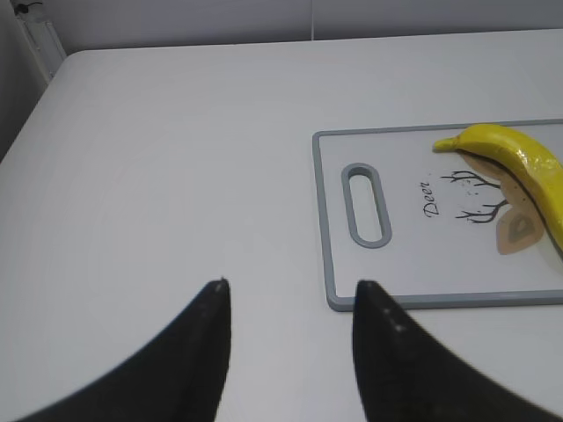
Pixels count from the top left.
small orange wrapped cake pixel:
small orange wrapped cake not found
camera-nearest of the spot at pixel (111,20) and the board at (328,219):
the board at (328,219)
